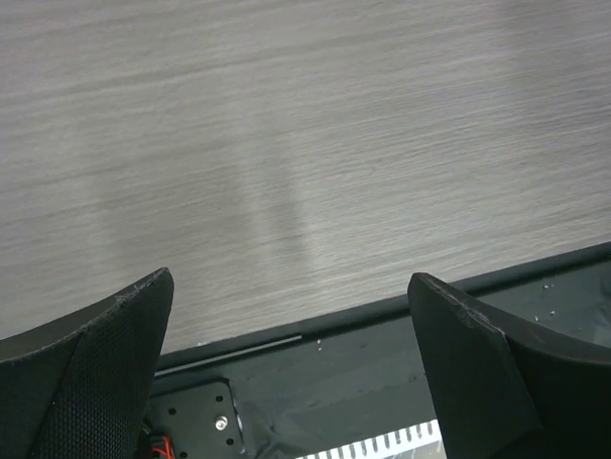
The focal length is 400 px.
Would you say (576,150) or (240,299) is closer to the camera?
(240,299)

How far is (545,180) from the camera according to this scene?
0.38 m

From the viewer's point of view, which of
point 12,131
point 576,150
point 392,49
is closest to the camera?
point 12,131

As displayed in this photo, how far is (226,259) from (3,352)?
0.865 feet

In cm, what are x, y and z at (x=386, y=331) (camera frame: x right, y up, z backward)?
(7.4, -9.3, -36.1)

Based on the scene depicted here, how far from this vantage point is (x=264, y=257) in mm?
342

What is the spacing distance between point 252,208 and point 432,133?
0.17 m

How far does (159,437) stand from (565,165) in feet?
1.47

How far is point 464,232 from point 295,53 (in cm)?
22.0

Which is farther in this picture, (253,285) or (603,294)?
(603,294)

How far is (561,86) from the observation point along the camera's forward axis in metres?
0.38

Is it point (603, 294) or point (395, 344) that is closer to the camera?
point (395, 344)

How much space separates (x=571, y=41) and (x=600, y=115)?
76 millimetres

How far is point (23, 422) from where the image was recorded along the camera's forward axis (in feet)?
0.22

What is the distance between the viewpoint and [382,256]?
0.36 m

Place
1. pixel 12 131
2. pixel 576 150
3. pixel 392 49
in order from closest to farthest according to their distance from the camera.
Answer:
pixel 12 131
pixel 392 49
pixel 576 150

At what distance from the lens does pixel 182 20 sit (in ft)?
1.06

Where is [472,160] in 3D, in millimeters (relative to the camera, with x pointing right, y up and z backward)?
(154, 63, -366)

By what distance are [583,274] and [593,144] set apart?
128mm

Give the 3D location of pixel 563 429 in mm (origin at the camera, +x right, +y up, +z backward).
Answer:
(44, -34, -67)

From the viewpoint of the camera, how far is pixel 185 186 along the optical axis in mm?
329

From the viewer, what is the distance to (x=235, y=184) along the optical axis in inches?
13.18

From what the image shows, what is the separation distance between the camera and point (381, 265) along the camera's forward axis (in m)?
0.36
